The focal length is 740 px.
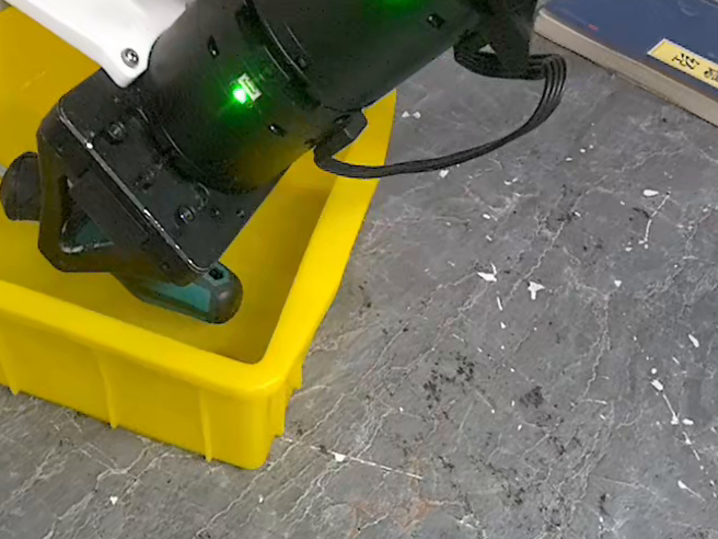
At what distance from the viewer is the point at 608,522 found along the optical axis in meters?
0.310

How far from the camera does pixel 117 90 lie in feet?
0.798

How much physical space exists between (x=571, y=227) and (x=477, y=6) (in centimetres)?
24.3

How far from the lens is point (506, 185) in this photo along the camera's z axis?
442mm

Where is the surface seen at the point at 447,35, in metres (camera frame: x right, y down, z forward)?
(0.024, -0.061, 0.211)

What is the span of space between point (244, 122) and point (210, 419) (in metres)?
0.110

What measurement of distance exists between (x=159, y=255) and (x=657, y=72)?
1.282ft

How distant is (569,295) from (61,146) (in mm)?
262

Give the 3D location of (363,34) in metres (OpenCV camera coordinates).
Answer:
(0.001, -0.061, 0.207)

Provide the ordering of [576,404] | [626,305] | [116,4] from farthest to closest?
[626,305], [576,404], [116,4]

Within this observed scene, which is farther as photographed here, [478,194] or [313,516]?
[478,194]

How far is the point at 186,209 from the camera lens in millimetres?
250

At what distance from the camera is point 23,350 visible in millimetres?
284

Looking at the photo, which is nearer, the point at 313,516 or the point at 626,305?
the point at 313,516

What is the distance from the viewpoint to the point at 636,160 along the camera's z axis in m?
0.468

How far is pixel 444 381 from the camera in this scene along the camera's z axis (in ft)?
1.137

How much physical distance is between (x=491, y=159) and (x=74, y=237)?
0.259 m

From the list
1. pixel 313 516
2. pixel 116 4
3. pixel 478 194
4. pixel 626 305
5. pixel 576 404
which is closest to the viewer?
pixel 116 4

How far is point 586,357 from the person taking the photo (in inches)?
14.40

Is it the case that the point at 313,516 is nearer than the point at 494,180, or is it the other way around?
the point at 313,516

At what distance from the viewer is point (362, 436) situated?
1.062 feet

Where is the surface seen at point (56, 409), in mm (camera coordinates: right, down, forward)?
(-133, 58, 316)

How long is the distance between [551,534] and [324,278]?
0.137m
